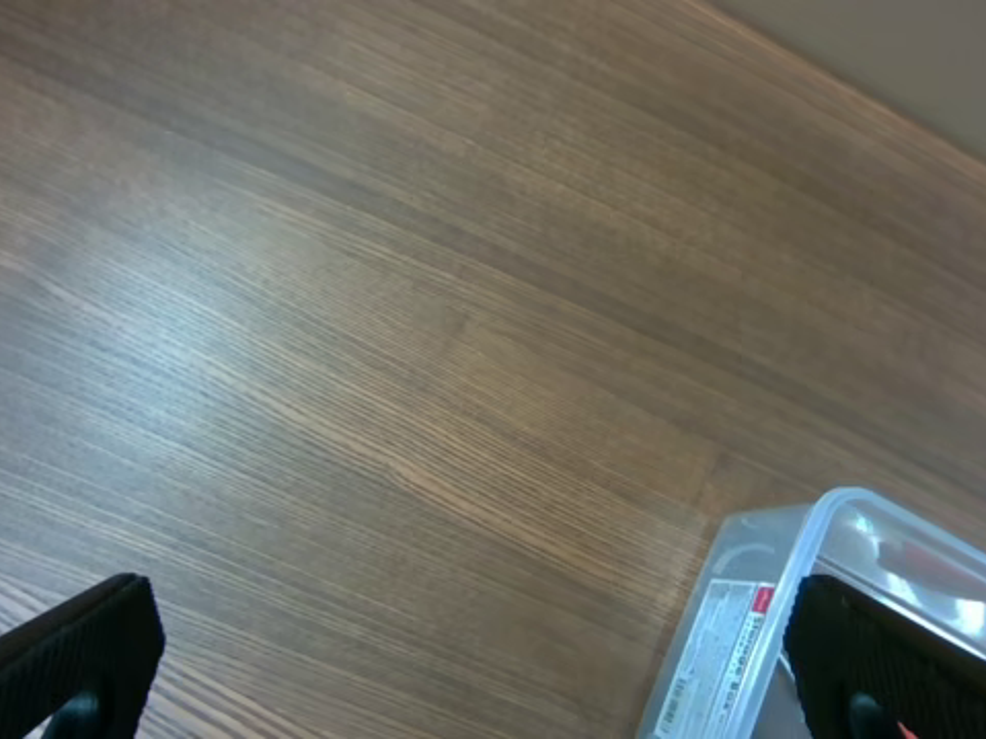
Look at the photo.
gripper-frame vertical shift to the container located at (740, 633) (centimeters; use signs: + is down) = 15.8
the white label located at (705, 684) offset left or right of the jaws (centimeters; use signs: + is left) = -10.3
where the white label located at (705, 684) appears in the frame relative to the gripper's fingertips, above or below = below
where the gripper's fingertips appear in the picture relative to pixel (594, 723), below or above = above
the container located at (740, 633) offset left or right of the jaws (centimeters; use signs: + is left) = -11.5
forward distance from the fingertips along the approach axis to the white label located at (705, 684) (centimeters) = 13.7
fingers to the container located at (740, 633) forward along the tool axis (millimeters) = 140
